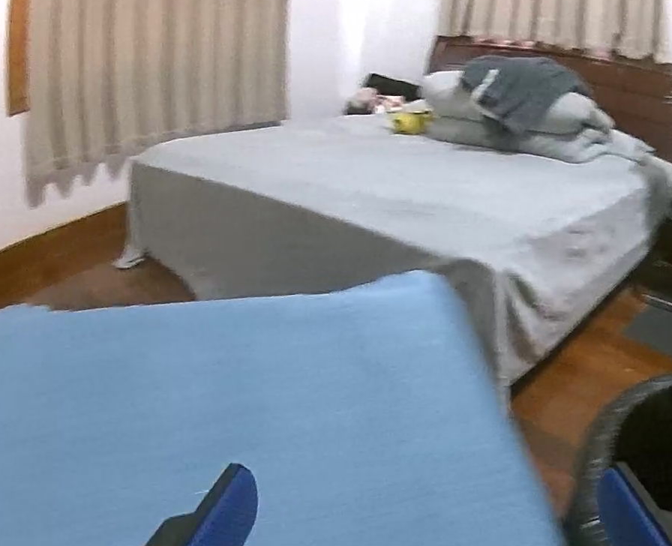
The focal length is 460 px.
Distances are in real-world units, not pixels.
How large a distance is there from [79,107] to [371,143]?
4.874 feet

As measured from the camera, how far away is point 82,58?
185.2 centimetres

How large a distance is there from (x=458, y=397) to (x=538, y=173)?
117.1cm

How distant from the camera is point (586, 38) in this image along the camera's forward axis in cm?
210.0

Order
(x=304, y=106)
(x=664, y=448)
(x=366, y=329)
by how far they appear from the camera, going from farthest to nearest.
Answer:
1. (x=304, y=106)
2. (x=366, y=329)
3. (x=664, y=448)

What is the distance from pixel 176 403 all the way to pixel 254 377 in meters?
0.066

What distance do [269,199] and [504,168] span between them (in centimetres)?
73.6

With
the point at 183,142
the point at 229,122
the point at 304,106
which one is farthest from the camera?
the point at 304,106

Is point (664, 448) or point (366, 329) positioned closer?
point (664, 448)

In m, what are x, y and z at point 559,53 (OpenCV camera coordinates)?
(1.217, -1.357, 2.279)

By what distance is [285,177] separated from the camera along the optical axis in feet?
3.904

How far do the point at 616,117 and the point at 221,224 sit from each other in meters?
2.130

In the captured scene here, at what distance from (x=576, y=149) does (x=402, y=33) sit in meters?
2.081

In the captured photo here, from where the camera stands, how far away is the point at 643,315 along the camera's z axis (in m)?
1.395

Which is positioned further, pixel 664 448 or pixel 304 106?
pixel 304 106

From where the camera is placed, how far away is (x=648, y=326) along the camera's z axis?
1.324 m

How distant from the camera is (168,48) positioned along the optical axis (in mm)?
2149

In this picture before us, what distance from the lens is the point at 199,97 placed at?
2.390 meters

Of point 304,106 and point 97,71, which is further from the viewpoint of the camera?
point 304,106

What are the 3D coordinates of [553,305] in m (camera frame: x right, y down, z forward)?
(0.477, 0.063, 0.936)

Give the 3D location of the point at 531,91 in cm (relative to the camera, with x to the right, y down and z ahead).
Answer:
(67.9, -69.9, 151.1)

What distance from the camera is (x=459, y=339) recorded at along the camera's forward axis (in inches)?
15.81

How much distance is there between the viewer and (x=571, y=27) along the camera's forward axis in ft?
7.074
